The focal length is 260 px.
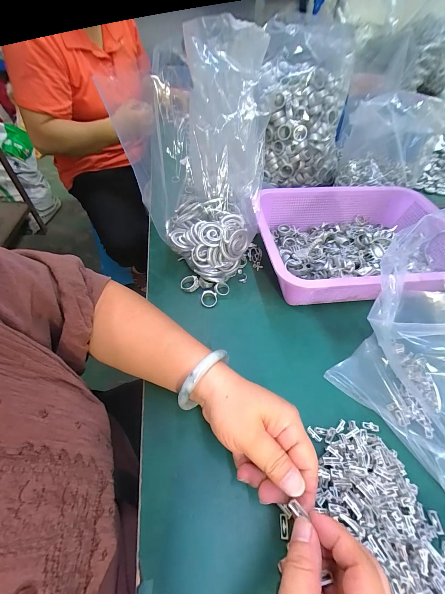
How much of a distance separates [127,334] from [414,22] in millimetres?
1527

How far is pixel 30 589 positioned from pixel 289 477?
0.542 feet

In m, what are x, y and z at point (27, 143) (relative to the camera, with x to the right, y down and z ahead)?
(-1.013, -0.797, 1.336)

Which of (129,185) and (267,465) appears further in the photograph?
(129,185)

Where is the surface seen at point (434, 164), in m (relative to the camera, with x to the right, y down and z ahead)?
(0.551, -0.344, 0.666)

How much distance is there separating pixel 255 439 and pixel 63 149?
82.9cm

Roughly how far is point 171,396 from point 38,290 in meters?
0.168

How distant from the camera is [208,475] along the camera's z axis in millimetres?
245

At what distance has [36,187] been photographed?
1.452 m

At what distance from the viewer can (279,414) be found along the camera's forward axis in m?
0.205

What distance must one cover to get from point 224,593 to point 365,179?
2.000ft

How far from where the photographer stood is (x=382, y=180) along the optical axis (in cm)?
48.5

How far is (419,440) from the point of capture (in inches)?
10.47

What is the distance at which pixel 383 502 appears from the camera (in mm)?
224

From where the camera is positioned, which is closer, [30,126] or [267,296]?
[267,296]

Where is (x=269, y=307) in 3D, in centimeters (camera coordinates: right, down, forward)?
(6.9, 1.6, 37.7)

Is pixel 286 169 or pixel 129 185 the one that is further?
pixel 129 185

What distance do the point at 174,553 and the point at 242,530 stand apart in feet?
0.193

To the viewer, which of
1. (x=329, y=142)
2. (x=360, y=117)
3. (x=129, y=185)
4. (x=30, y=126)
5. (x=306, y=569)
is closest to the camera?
(x=306, y=569)

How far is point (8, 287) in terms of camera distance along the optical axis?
0.666 feet

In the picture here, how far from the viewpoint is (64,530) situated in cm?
16.8

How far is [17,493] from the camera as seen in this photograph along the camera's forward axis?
6.00 inches

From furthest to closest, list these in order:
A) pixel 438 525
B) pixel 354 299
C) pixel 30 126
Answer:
pixel 30 126, pixel 354 299, pixel 438 525
